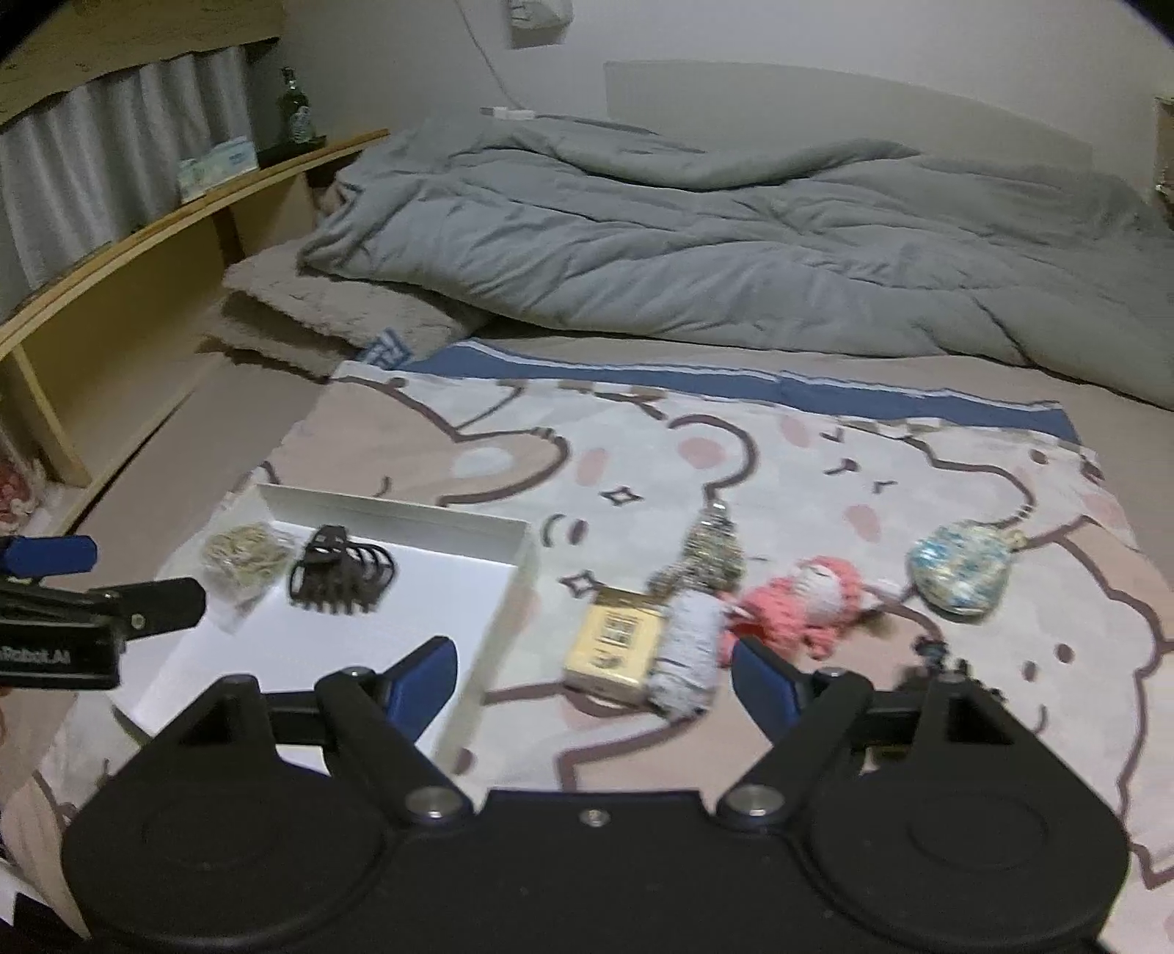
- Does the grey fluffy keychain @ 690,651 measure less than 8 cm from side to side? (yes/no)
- yes
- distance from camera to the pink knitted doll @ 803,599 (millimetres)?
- approximately 355 mm
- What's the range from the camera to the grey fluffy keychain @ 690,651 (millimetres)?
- approximately 328 mm
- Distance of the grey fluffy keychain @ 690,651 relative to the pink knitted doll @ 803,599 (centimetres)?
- approximately 9.3 cm
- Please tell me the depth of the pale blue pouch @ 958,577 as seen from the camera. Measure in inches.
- approximately 14.1 in
